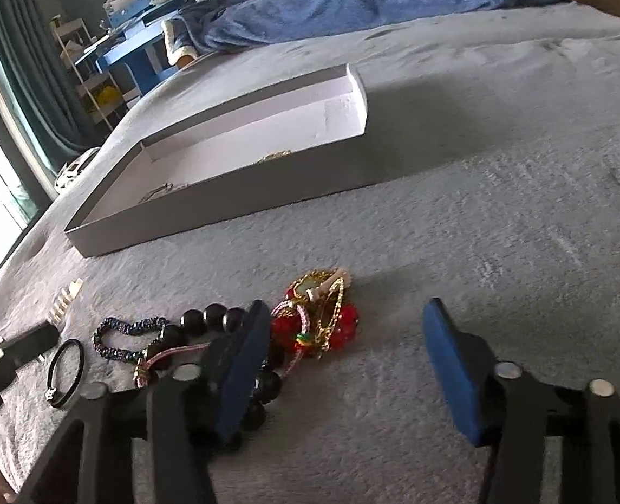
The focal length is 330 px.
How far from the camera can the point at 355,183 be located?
0.690ft

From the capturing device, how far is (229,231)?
0.227 m

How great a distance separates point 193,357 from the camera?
15.9 centimetres

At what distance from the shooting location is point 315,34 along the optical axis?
2.795 feet

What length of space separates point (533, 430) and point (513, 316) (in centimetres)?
7.4

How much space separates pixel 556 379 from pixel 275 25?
1115 millimetres

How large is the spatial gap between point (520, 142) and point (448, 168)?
0.200 ft

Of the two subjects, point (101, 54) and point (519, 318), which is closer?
point (519, 318)

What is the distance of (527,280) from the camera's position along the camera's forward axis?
12.2 cm

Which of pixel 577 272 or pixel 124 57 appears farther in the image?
pixel 124 57

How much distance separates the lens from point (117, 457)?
0.055 metres

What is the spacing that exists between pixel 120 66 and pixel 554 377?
8.236ft

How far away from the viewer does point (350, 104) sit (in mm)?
315

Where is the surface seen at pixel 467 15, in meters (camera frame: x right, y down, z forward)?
(0.353, -0.543, 0.563)

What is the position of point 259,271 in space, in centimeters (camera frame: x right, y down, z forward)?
(-2.9, 1.1, 18.9)

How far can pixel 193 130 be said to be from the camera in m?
0.380

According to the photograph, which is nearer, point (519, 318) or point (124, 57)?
point (519, 318)
